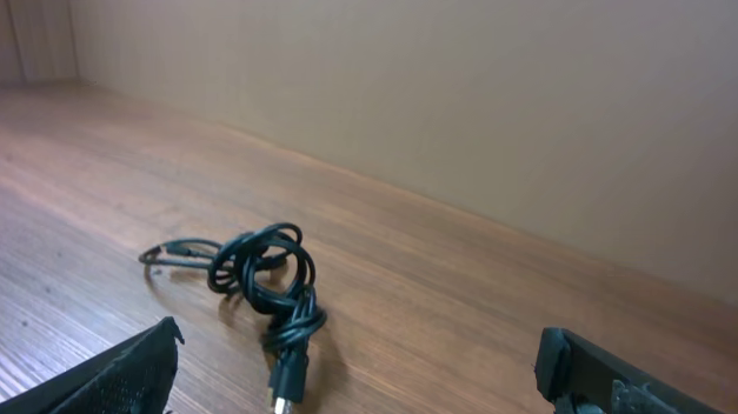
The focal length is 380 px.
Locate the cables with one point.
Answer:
(267, 284)

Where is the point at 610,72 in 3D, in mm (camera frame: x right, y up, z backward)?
(308, 172, -487)

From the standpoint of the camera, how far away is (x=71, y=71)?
0.877 metres

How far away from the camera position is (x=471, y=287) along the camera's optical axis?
44.4 centimetres

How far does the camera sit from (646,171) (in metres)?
0.509

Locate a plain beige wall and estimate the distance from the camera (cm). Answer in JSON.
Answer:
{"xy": [485, 101], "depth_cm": 56.0}

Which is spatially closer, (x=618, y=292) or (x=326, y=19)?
(x=618, y=292)

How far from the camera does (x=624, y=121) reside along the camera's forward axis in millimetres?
500

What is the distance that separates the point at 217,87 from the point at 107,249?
1.509 feet

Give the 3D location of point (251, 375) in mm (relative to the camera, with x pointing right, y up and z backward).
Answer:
(-90, -129, -289)

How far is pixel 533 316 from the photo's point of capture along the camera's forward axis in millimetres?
417

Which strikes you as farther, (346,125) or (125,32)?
(125,32)

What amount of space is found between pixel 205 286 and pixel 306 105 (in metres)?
0.412

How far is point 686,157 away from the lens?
0.485 m

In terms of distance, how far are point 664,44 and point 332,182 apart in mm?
473

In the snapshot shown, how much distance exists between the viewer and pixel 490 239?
55.4cm

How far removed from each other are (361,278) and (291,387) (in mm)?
175

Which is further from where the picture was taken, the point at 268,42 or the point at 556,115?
the point at 268,42

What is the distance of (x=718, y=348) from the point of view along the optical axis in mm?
426
